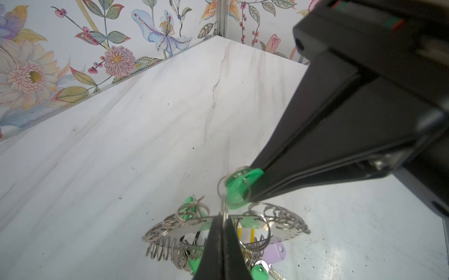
**how much up/down does the arm need to go, in the gripper frame, to face the green key tag at <236, 185> straight on
(in m)**
Up by 0.029 metres.

**teleop check: sideways distance from claw to the lilac tag at <275, 254>? (in m)**
Right by 0.071 metres.

**Along the approach axis only, how far from the fingertips to the lilac tag at <275, 254>? (in m)**
Approximately 0.057 metres.

**Work out how far left or right the green key tag at <236, 185> is from the claw. (in m)**
Right by 0.008 metres.

**wrist view, fingers at the lilac tag at <275, 254>, up or down?**
Down.

